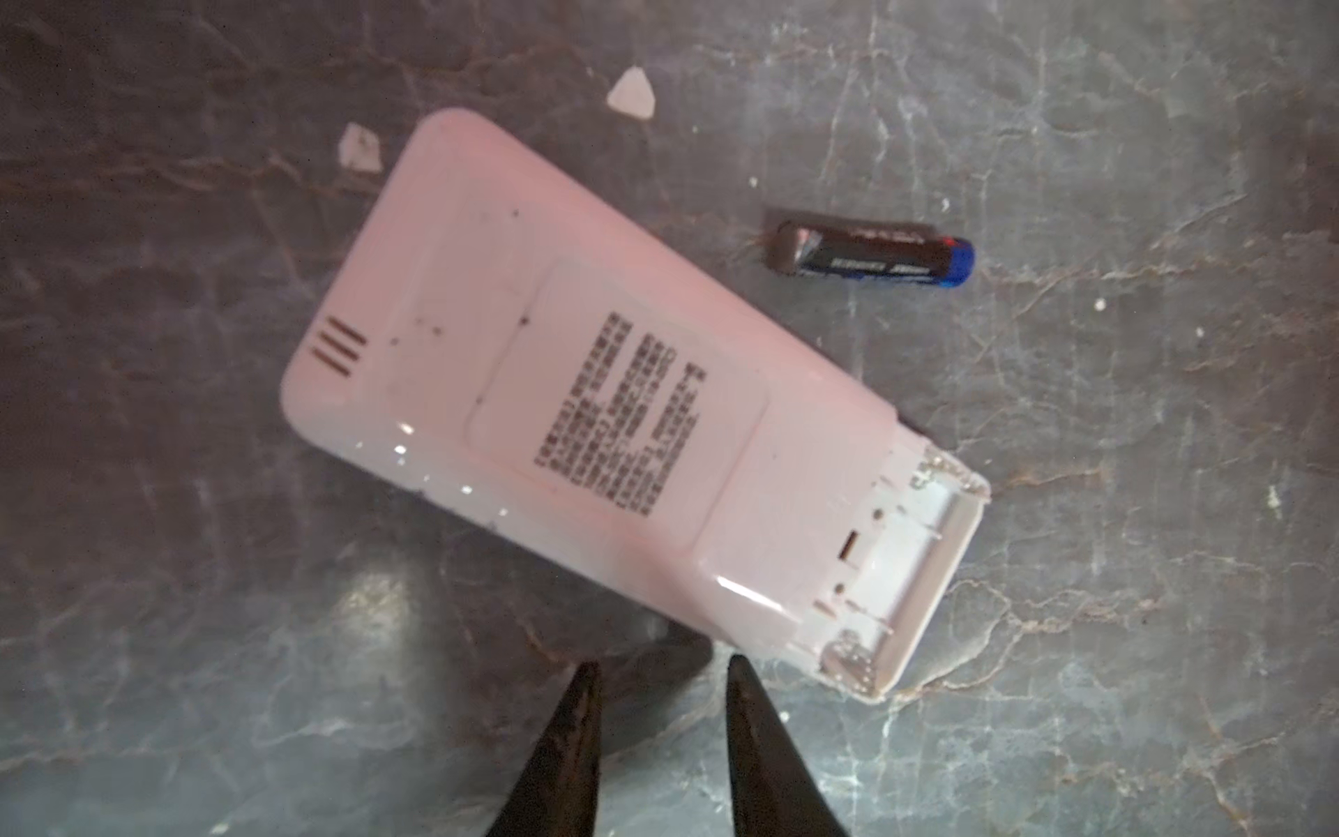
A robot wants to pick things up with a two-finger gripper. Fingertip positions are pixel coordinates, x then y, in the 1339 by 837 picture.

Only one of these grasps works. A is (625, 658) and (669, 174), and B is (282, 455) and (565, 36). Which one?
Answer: A

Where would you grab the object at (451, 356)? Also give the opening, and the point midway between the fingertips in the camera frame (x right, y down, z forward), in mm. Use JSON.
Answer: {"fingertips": [[617, 641], [799, 287]], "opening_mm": 76, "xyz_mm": [9, 9, 95]}

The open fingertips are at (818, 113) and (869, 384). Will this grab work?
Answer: No

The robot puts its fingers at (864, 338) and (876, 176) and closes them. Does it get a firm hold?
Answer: Yes

